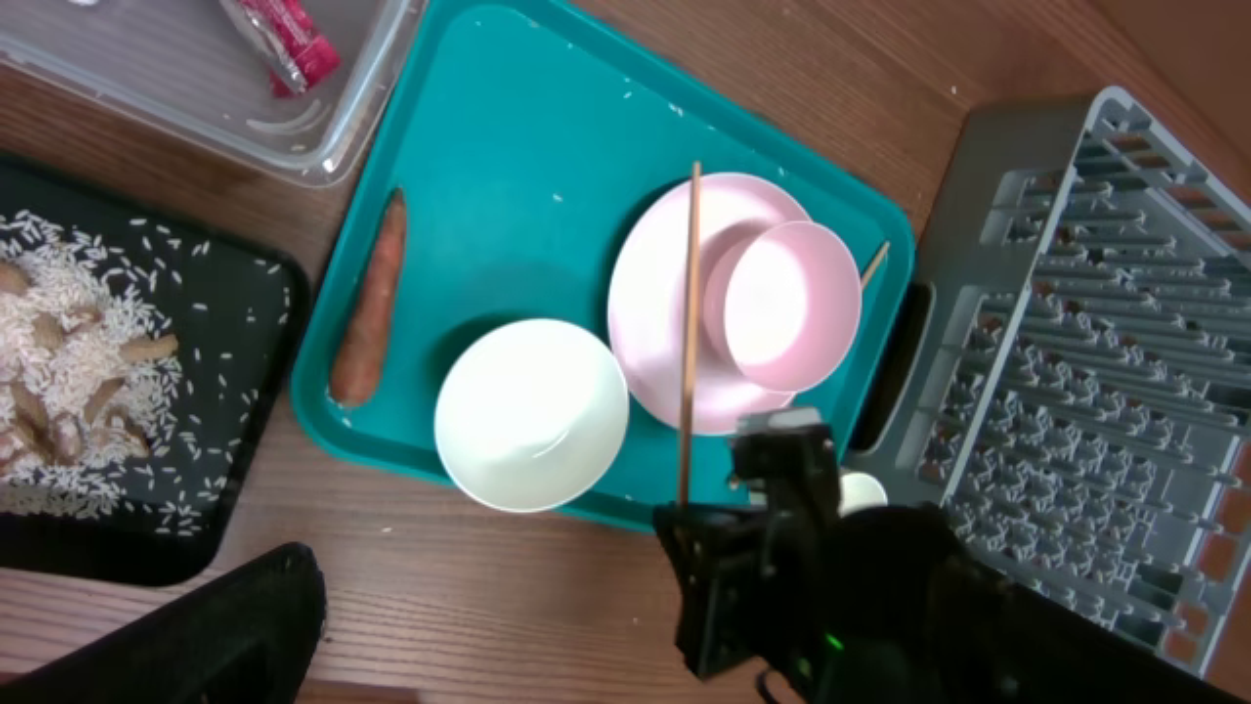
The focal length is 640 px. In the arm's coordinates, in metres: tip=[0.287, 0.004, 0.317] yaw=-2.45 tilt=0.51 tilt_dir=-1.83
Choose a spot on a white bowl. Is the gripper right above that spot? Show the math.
White bowl: pixel (532, 411)
Going straight down, the gripper lands at: (406, 326)
Error right in the image: about 0.072 m
Error up in the image: about -0.056 m
Image right, in the arm's axes = (cos(yaw), sin(yaw)) = (cos(-2.45), sin(-2.45)) = (-0.770, -0.638)
Image up, in the arm's axes = (-sin(yaw), cos(yaw)) = (0.638, -0.770)
Move = error right * image right + error up * image up = 0.072 * (-0.770, -0.638) + (-0.056) * (0.638, -0.770) = (-0.091, -0.003) m
Goal = tip + move = (0.287, 0.004) + (-0.091, -0.003) = (0.196, 0.001) m
Length of the move = sqrt((-0.091)^2 + (-0.003)^2) = 0.091 m
Lined up (within 0.02 m)? 0.091 >= 0.02, so no
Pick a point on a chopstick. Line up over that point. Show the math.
Chopstick: pixel (692, 227)
Going straight down, the gripper lands at: (406, 326)
Error right in the image: about 0.187 m
Error up in the image: about 0.062 m
Image right, in the arm's axes = (cos(yaw), sin(yaw)) = (cos(-2.45), sin(-2.45)) = (-0.770, -0.638)
Image up, in the arm's axes = (-sin(yaw), cos(yaw)) = (0.638, -0.770)
Move = error right * image right + error up * image up = 0.187 * (-0.770, -0.638) + 0.062 * (0.638, -0.770) = (-0.104, -0.167) m
Goal = tip + move = (0.287, 0.004) + (-0.104, -0.167) = (0.183, -0.163) m
Length of the move = sqrt((-0.104)^2 + (-0.167)^2) = 0.197 m
Lined up before moving (within 0.02 m)? 0.197 >= 0.02, so no
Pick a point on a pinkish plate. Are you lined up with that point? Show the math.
Pinkish plate: pixel (749, 206)
Going straight down, the gripper lands at: (406, 326)
Error right in the image: about 0.235 m
Error up in the image: about 0.078 m
Image right, in the arm's axes = (cos(yaw), sin(yaw)) = (cos(-2.45), sin(-2.45)) = (-0.770, -0.638)
Image up, in the arm's axes = (-sin(yaw), cos(yaw)) = (0.638, -0.770)
Move = error right * image right + error up * image up = 0.235 * (-0.770, -0.638) + 0.078 * (0.638, -0.770) = (-0.131, -0.210) m
Goal = tip + move = (0.287, 0.004) + (-0.131, -0.210) = (0.156, -0.206) m
Length of the move = sqrt((-0.131)^2 + (-0.210)^2) = 0.248 m
Lined up (within 0.02 m)? 0.248 >= 0.02, so no
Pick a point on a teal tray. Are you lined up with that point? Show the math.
Teal tray: pixel (550, 126)
Going straight down, the gripper lands at: (406, 326)
Error right in the image: about 0.091 m
Error up in the image: about 0.124 m
Image right, in the arm's axes = (cos(yaw), sin(yaw)) = (cos(-2.45), sin(-2.45)) = (-0.770, -0.638)
Image up, in the arm's axes = (-sin(yaw), cos(yaw)) = (0.638, -0.770)
Move = error right * image right + error up * image up = 0.091 * (-0.770, -0.638) + 0.124 * (0.638, -0.770) = (0.009, -0.154) m
Goal = tip + move = (0.287, 0.004) + (0.009, -0.154) = (0.296, -0.150) m
Length of the move = sqrt(0.009^2 + (-0.154)^2) = 0.154 m
Lined up (within 0.02 m)? 0.154 >= 0.02, so no
